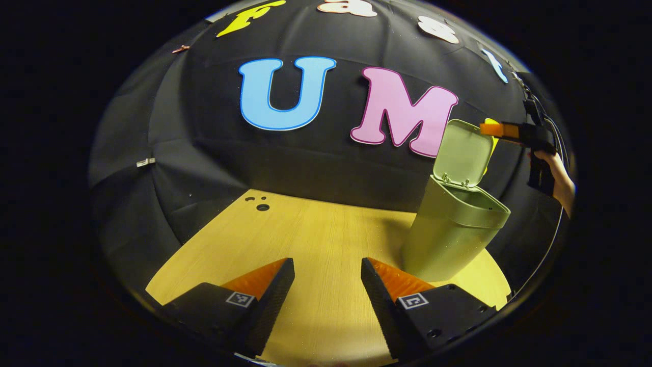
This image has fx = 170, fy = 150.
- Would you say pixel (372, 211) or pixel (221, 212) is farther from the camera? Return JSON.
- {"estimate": "pixel (372, 211)"}
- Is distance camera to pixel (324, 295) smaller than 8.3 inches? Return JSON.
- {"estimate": false}
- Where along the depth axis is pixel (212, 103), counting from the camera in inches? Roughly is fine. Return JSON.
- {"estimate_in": 17}
